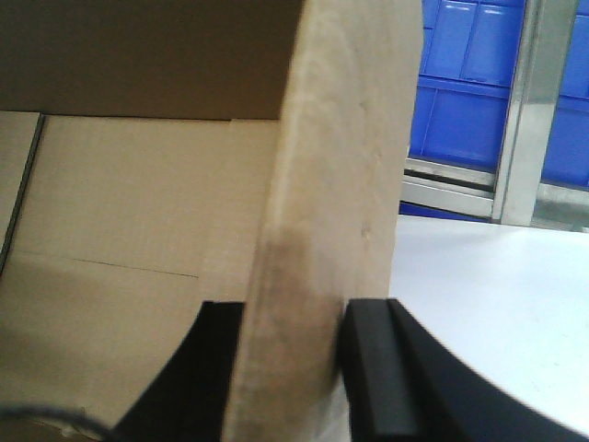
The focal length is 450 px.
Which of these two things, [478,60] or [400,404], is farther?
[478,60]

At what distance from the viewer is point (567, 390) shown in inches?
20.11

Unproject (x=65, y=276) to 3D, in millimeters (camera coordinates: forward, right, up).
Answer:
(390, -190, -60)

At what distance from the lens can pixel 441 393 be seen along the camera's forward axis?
70mm

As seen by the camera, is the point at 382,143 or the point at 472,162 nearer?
the point at 382,143

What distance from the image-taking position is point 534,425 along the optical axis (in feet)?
0.206

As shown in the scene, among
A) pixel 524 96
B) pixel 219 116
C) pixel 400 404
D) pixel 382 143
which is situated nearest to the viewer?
pixel 400 404

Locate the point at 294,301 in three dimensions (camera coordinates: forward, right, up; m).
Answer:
(0.082, 0.000, -0.017)

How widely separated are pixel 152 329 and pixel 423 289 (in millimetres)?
432

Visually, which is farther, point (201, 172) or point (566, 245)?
point (566, 245)

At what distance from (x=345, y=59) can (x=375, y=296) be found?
0.101m

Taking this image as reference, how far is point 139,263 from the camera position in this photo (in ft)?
1.217

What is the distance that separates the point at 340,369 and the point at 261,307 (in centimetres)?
3.9

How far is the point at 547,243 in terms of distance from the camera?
73.6 centimetres

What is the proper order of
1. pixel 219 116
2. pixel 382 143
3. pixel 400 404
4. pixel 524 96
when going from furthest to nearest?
pixel 524 96 → pixel 219 116 → pixel 382 143 → pixel 400 404

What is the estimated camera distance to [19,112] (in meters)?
0.441

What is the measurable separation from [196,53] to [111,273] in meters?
0.199

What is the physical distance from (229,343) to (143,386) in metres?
0.299

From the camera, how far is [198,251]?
357mm

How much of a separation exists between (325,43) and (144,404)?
7.5cm

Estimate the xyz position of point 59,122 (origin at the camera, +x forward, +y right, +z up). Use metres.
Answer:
(0.427, -0.214, 0.076)

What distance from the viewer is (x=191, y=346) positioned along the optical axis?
0.301 feet

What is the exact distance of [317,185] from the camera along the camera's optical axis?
0.091 meters
